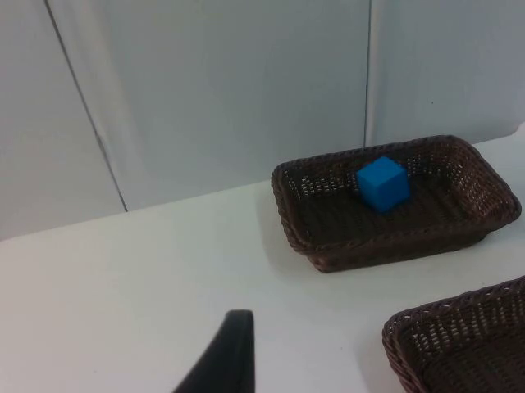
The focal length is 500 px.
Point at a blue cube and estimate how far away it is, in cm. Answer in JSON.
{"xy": [383, 179], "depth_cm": 68.3}
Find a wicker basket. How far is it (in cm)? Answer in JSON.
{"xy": [460, 202], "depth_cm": 71.0}
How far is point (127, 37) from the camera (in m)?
0.624
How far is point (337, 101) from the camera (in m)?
0.757
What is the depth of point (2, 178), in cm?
70.3
